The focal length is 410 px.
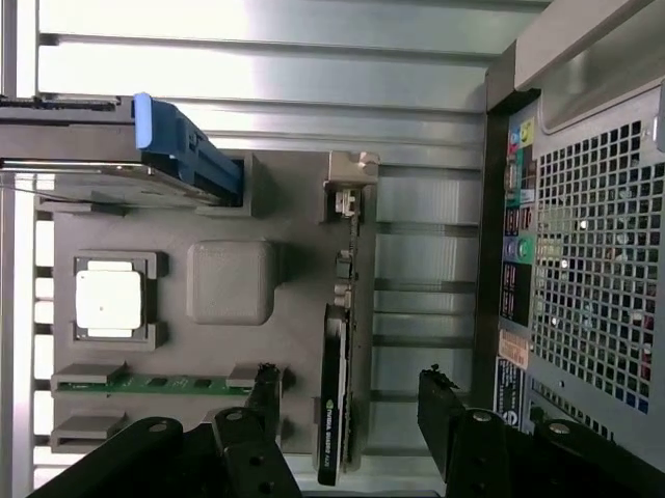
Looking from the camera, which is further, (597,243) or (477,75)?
(477,75)

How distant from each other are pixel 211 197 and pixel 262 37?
14.1cm

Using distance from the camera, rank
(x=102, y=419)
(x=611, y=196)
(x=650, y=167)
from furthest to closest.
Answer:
1. (x=102, y=419)
2. (x=611, y=196)
3. (x=650, y=167)

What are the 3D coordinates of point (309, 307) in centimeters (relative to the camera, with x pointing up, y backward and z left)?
(-3.7, -28.3, 1.6)

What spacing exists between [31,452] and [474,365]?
31.7cm

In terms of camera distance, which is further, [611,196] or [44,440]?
[44,440]

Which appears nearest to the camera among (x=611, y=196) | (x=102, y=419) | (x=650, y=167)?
(x=650, y=167)

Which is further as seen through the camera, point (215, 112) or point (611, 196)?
point (215, 112)

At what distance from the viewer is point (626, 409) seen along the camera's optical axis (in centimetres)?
15.8

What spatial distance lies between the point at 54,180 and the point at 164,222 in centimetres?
12.9

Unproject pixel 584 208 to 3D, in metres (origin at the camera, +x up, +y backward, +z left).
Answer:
(0.022, -0.191, -0.119)

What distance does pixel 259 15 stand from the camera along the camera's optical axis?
0.921 feet

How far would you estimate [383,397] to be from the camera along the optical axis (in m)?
0.292

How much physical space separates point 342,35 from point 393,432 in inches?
11.11

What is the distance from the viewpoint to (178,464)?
9.1 centimetres

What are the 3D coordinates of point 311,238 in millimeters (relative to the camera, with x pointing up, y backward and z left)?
(11, -281, 14)

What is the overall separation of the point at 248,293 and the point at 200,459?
0.058 meters

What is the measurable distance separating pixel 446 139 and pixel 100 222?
0.245m

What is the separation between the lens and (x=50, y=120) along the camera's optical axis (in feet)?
0.417

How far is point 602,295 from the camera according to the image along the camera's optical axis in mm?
175

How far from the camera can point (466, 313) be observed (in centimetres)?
29.0

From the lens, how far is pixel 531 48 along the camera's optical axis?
0.702 ft

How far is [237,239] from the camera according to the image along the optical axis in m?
0.279
